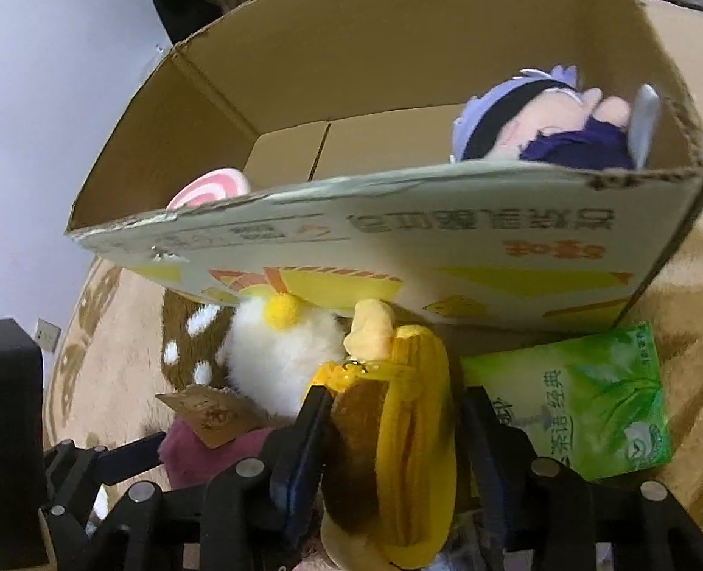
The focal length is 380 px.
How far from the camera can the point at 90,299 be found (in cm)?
37.7

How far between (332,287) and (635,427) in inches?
4.77

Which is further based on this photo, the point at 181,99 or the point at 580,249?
the point at 181,99

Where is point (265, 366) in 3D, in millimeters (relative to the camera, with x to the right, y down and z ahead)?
(-37, 34, 156)

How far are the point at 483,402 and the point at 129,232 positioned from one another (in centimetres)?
13.2

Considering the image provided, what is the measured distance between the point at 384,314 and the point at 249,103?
202 millimetres

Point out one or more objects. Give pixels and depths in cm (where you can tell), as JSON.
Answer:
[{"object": "green tissue pack", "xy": [582, 396], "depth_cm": 10.4}, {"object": "cardboard box", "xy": [375, 153], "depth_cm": 22.2}, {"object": "pink-and-white swirl toy", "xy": [209, 190], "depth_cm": 18.7}, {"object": "purple-haired doll", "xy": [545, 131], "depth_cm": 11.0}, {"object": "pale wall", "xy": [3, 80]}, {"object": "yellow plush", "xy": [399, 445], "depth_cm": 9.6}]

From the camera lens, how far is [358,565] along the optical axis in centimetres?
8.9

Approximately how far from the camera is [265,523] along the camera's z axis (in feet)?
0.213

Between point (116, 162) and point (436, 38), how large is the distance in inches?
7.48

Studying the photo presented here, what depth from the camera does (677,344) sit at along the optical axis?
113 mm

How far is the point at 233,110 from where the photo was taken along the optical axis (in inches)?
9.95

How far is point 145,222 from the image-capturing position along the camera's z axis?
107 mm

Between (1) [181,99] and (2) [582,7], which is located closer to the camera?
(2) [582,7]

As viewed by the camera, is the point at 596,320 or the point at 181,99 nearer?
the point at 596,320

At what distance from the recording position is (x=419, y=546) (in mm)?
92

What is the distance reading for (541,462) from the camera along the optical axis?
71 millimetres

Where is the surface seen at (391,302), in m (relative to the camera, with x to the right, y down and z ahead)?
(0.015, 0.007, 0.145)
